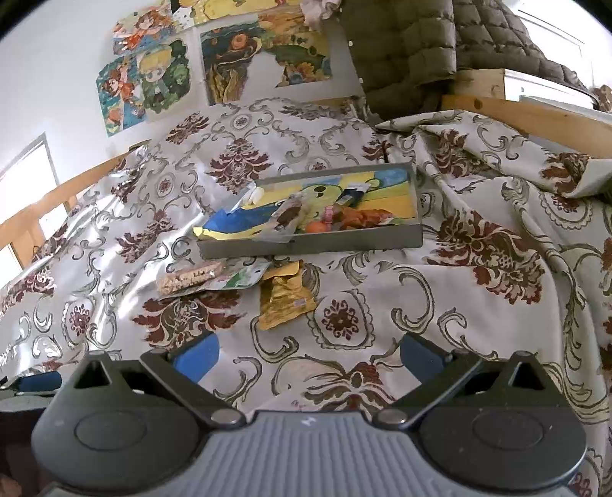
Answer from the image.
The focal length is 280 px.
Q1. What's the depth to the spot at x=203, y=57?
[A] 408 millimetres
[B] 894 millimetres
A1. B

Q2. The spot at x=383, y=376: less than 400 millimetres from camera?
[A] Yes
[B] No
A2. A

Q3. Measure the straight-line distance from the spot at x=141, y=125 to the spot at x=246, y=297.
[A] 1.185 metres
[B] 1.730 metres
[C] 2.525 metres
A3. A

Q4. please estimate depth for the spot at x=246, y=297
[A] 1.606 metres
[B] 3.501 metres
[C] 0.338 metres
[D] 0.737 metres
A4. C

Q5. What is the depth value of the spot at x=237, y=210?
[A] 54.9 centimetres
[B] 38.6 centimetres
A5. A

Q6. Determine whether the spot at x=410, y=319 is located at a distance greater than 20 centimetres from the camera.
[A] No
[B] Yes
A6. B

